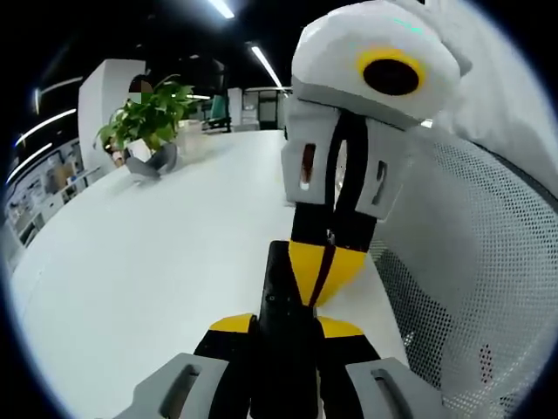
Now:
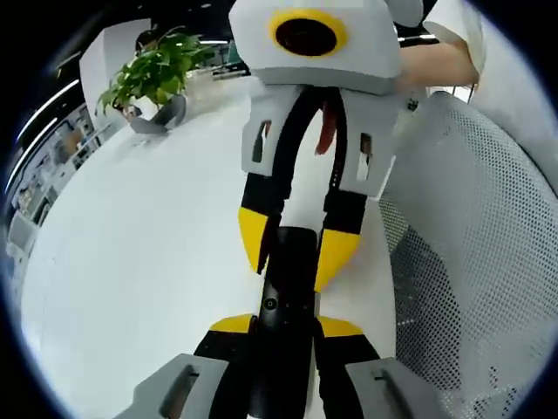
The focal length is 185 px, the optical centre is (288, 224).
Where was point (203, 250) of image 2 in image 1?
[198, 268]
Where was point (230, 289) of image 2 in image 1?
[225, 299]
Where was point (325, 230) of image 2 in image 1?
moved
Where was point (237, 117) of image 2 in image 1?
[223, 167]
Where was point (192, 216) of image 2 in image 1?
[187, 243]
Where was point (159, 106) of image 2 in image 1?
[152, 152]
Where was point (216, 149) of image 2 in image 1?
[207, 192]
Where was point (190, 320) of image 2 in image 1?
[184, 329]
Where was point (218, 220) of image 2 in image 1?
[212, 245]
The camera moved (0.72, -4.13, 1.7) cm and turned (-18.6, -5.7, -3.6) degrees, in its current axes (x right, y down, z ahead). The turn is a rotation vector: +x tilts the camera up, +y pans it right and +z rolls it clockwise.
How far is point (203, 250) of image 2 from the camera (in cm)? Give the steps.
Same point in image 1: (198, 268)
Lens distortion: too large to triangulate
Estimated depth ≈ 16.0 cm
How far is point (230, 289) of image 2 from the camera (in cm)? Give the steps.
Same point in image 1: (225, 299)
Lens distortion: too large to triangulate
Estimated depth ≈ 13.8 cm
